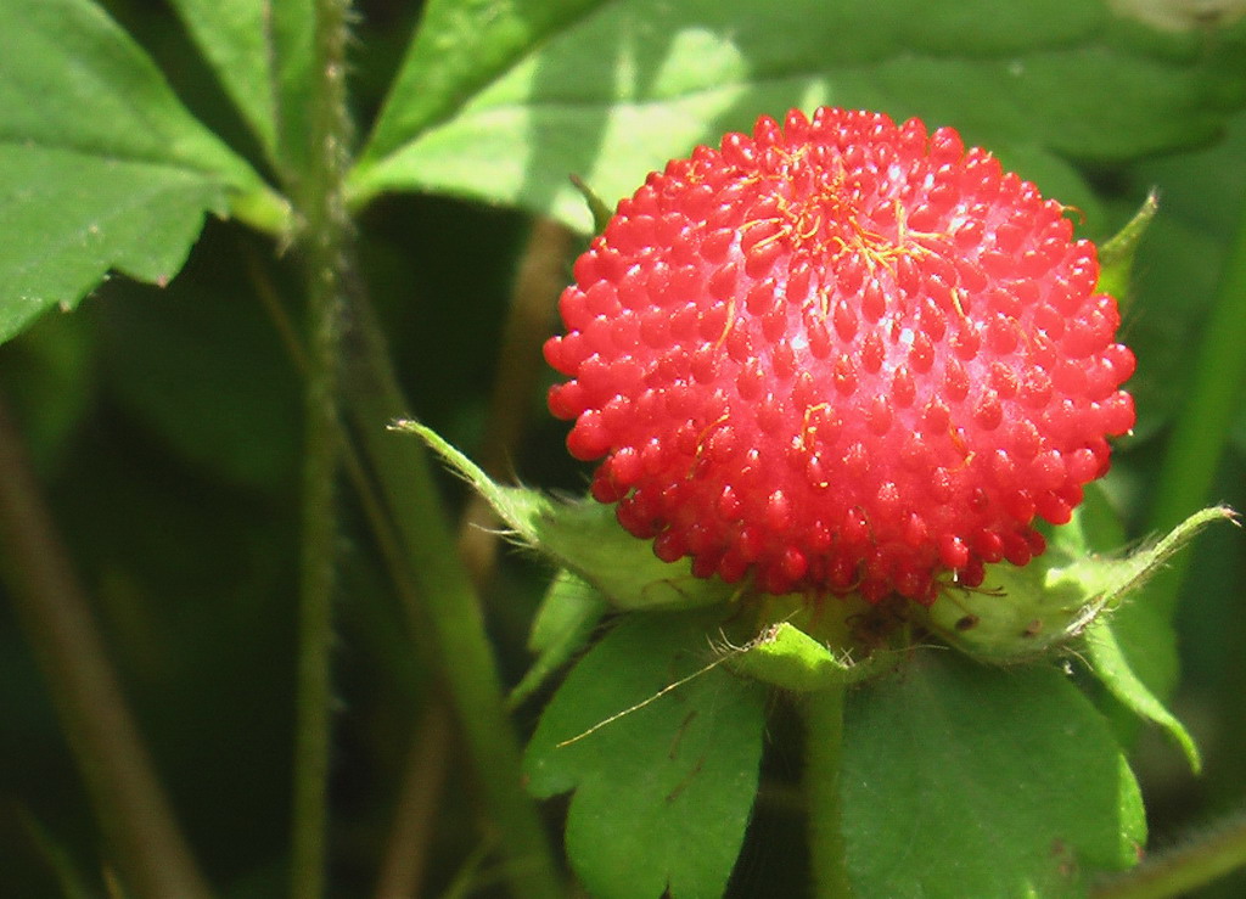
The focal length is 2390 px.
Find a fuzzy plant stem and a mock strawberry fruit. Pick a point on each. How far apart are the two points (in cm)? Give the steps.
Fuzzy plant stem: at (825, 791), depth ≈ 5.0 cm
Mock strawberry fruit: at (840, 361), depth ≈ 4.7 cm
Difference across the image ≈ 0.9 cm
Depth difference = 5.0 - 4.7 = 0.3 cm
Total distance = √(difference across the image² + depth difference²) = √(0.9² + 0.3²) = 0.9 cm
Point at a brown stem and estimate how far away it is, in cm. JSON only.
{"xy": [416, 805], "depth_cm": 6.6}
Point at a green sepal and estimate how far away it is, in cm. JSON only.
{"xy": [584, 540], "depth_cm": 5.0}
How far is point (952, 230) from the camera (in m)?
0.049
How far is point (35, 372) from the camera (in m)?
0.071
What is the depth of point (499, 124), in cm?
6.2
